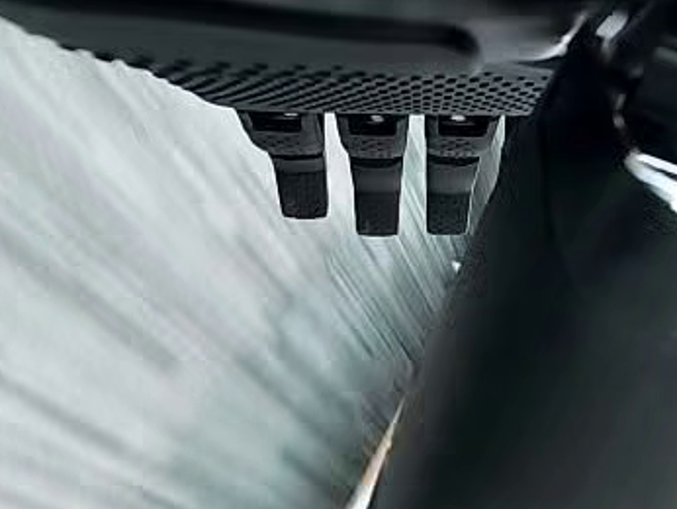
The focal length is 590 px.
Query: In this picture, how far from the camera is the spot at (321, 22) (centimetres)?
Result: 6.0 cm
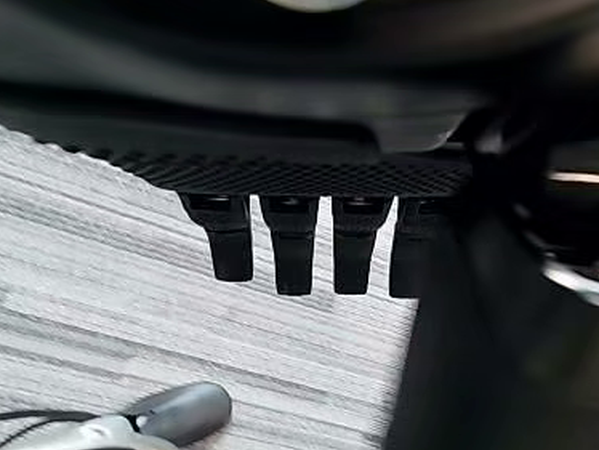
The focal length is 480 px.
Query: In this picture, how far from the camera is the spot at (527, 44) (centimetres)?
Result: 4.8 cm
